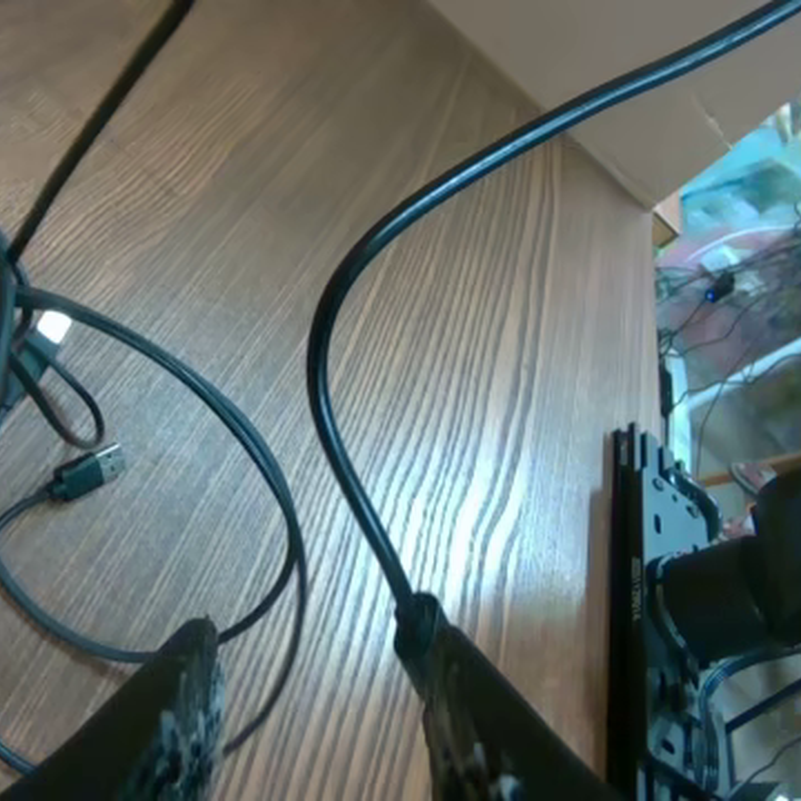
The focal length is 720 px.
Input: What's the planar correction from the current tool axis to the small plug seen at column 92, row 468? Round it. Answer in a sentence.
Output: Shift 4 inches to the left and 3 inches down.
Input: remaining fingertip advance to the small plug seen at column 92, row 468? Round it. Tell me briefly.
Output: 7 inches forward.
